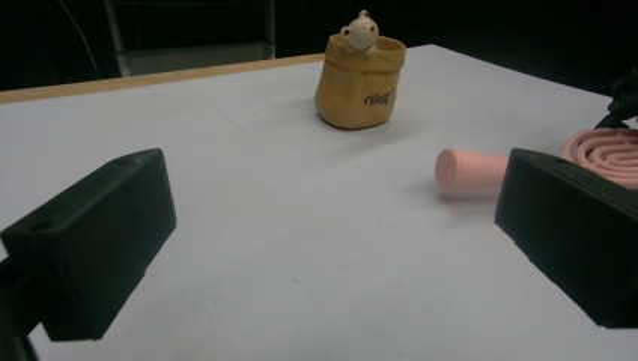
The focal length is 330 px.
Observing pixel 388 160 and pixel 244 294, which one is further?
pixel 388 160

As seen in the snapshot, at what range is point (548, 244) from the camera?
0.074 metres

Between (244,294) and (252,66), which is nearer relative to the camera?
(244,294)

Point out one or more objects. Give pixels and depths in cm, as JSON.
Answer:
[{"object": "brush handle", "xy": [470, 169], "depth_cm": 23.0}]

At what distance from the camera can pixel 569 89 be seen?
20.35 inches

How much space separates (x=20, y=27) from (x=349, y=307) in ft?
5.233

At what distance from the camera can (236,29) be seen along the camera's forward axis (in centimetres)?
169.6

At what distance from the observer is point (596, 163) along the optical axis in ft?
0.866

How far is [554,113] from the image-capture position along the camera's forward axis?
42.6 centimetres

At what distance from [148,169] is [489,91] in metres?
0.515

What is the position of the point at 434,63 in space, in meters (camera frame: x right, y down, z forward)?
(0.202, -0.207, 0.576)

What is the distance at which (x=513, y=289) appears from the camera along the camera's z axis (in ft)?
0.609

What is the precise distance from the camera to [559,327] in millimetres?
168

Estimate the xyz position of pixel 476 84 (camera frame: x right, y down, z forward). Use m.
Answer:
(0.240, -0.147, 0.498)

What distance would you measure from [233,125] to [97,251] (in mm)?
270

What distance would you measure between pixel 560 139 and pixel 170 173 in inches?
15.82

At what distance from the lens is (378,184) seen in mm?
260

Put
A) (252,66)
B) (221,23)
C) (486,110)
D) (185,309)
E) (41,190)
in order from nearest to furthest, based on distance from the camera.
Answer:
(185,309)
(41,190)
(486,110)
(252,66)
(221,23)
